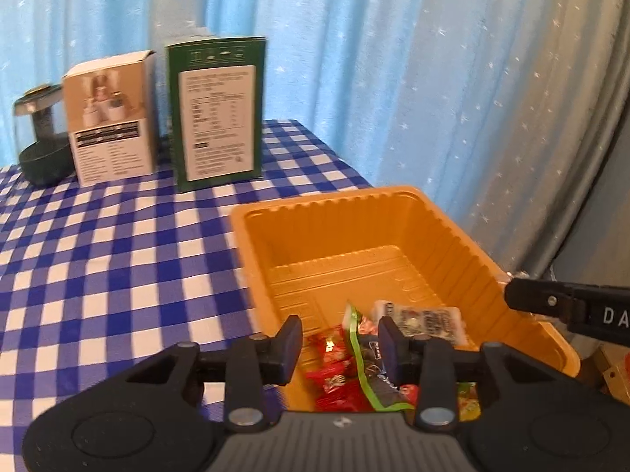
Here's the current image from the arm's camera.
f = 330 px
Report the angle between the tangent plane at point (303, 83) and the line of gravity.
4°
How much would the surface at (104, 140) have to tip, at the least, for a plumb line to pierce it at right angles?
88°
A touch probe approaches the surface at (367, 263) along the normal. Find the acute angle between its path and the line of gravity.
1°
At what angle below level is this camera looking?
39°
